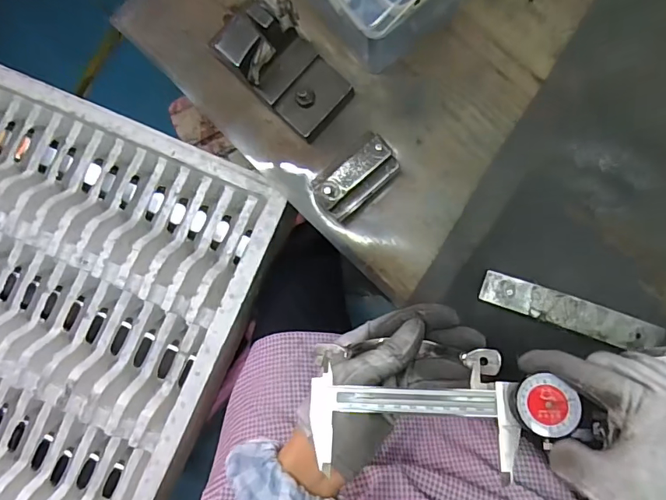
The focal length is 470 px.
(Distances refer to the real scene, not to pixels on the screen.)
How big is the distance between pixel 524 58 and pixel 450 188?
0.134 meters

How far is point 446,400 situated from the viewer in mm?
290

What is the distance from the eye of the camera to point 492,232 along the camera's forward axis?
407 millimetres

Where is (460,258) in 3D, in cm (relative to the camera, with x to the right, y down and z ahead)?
(11.1, 0.8, 41.0)

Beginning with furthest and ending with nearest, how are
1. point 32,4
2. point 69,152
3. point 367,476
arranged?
point 32,4, point 69,152, point 367,476

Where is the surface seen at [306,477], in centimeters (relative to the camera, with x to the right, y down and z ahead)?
(-1.7, 14.9, 30.6)

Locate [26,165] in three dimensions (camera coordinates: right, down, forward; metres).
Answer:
(-0.435, -0.119, 0.671)

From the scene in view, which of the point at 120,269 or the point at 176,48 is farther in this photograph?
the point at 120,269

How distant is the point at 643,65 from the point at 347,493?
0.466m

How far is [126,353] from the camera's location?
2.021 feet

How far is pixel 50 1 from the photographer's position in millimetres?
1567

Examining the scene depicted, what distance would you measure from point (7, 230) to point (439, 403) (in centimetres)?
62.7

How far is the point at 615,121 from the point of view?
407 millimetres

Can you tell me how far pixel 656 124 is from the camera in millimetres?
402

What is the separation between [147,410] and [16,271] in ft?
0.912

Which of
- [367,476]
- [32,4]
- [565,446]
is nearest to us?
[565,446]

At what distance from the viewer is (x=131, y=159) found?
65.3cm

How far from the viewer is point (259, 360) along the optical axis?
559mm

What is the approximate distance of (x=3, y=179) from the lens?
652mm

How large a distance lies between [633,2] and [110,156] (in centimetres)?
62.3

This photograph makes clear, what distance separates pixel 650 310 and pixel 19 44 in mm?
1922

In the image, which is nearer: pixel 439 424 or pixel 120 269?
pixel 439 424
